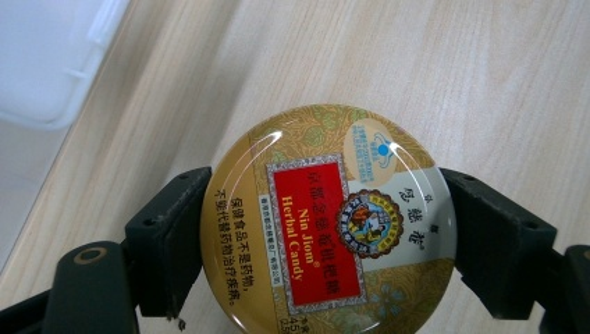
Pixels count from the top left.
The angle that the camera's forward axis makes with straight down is 6 deg.
